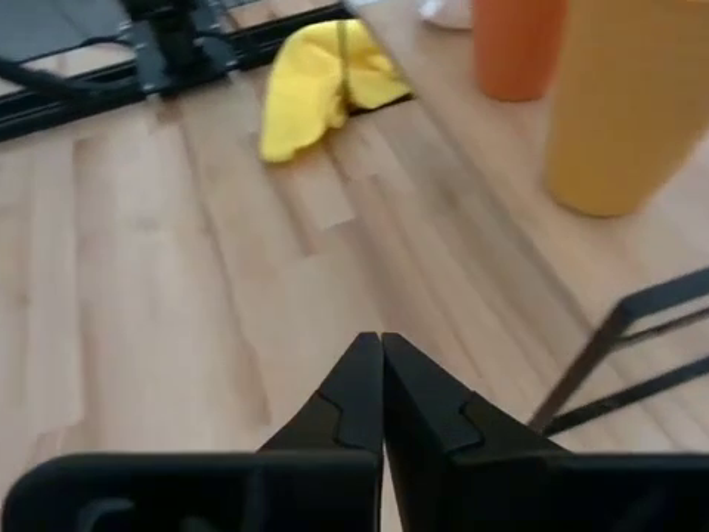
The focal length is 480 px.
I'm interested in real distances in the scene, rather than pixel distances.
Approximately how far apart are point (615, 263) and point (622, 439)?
159 millimetres

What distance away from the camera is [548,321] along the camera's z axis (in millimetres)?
393

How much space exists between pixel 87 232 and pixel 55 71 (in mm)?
338

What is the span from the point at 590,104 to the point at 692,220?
98mm

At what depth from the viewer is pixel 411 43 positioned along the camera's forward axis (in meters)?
0.38

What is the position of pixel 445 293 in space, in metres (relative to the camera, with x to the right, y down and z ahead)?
(0.078, 0.024, 0.414)

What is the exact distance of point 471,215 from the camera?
1.523ft

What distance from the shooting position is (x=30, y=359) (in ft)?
1.30

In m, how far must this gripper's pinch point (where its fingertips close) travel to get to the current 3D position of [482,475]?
0.06

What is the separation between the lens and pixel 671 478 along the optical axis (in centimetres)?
3.7

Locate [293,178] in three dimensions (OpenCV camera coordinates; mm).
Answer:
(-65, -93, 507)

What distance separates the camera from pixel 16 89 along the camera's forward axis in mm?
619

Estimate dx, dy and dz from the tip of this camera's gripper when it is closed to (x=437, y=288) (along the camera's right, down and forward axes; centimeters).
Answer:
(6.5, 0.1, 30.8)

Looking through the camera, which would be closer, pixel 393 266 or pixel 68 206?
pixel 393 266

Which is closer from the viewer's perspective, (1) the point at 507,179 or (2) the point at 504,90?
(1) the point at 507,179

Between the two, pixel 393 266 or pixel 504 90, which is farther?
pixel 393 266

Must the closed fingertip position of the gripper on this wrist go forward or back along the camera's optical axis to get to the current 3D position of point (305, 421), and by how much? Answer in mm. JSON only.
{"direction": "back", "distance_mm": 44}

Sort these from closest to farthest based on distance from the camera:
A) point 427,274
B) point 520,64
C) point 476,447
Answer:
point 476,447 < point 520,64 < point 427,274

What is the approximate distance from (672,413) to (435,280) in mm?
198

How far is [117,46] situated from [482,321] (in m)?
0.65

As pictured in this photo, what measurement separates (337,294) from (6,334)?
296 mm

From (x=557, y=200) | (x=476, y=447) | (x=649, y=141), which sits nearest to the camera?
(x=476, y=447)

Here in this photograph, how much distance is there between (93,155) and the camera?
55.1 cm

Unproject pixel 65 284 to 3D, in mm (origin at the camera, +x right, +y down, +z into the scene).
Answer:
(-272, 18, 442)

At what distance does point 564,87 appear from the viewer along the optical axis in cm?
22.9

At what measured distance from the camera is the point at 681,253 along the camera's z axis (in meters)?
0.25

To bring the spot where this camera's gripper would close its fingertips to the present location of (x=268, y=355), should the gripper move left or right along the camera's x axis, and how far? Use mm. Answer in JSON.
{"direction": "left", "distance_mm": 77}
